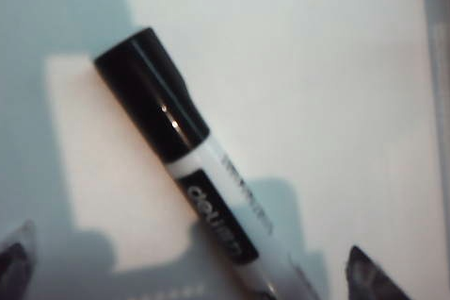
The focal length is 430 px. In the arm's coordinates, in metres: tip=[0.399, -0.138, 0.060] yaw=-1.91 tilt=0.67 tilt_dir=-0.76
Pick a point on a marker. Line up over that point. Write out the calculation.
Marker: at (188, 175)
Where the gripper would land: (165, 237)
Error right in the picture ~ 0.003 m
Error up in the picture ~ 0.018 m
Picture right, in the arm's axes = (cos(yaw), sin(yaw)) = (cos(-1.91), sin(-1.91)) = (-0.333, -0.943)
Picture up, in the arm's axes = (-sin(yaw), cos(yaw)) = (0.943, -0.333)
Move = error right * picture right + error up * picture up = 0.003 * (-0.333, -0.943) + 0.018 * (0.943, -0.333) = (0.016, -0.009) m
Goal = tip + move = (0.399, -0.138) + (0.016, -0.009) = (0.415, -0.147) m
Length of the move = sqrt(0.016**2 + (-0.009)**2) = 0.018 m
Lined up before moving (within 0.02 m)? 0.018 < 0.02, so yes
